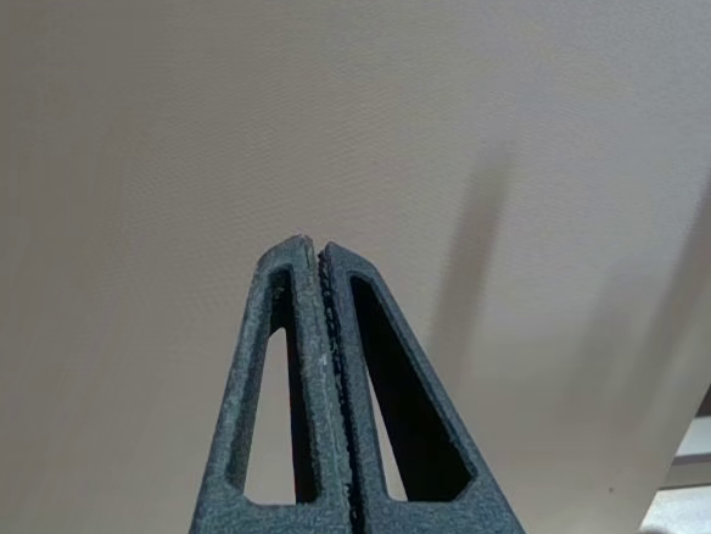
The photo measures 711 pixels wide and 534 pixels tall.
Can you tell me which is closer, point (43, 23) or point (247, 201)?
point (43, 23)

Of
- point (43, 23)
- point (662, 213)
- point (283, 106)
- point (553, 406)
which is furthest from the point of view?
point (553, 406)

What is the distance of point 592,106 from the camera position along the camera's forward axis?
496mm

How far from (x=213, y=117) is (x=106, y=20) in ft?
0.257

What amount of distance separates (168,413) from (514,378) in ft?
0.882

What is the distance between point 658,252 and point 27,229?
425 mm

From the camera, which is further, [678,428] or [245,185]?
[678,428]

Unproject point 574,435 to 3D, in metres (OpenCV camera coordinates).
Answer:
(0.181, 0.144, 0.702)

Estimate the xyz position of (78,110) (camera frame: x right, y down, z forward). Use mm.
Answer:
(-151, -85, 415)

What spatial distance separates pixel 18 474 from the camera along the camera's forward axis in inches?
22.91

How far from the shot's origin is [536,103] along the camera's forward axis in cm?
48.4

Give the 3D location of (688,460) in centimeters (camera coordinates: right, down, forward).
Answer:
(37.4, 22.2, 96.0)

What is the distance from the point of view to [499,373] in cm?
62.9

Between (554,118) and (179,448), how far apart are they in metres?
0.357

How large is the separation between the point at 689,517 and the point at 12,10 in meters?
0.903

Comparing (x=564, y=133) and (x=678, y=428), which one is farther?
(x=678, y=428)

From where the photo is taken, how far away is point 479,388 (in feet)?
2.081

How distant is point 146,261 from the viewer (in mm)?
486

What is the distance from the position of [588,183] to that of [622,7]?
0.372ft

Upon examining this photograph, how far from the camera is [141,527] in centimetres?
65.3

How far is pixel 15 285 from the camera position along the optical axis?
47.5 cm

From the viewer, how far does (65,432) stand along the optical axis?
56.2cm

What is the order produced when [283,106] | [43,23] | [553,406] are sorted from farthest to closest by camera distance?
[553,406] > [283,106] > [43,23]
